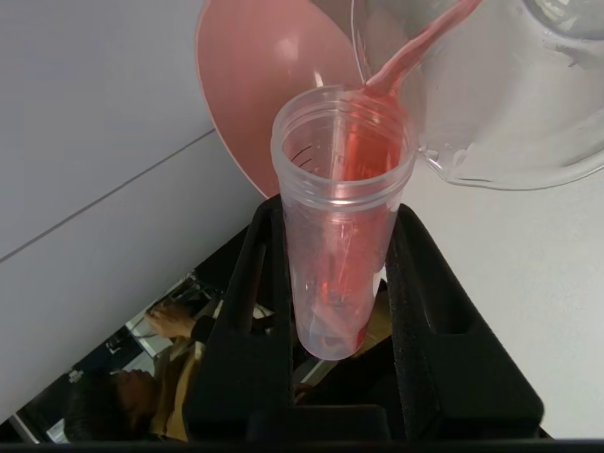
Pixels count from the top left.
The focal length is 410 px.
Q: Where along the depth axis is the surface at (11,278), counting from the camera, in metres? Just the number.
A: 0.352
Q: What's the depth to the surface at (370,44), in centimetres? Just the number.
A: 23.9
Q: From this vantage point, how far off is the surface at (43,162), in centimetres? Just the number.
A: 29.4
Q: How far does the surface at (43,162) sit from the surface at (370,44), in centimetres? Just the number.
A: 24.4
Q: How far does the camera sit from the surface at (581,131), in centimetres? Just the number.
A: 19.9
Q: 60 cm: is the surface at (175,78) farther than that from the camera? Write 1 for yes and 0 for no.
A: 0
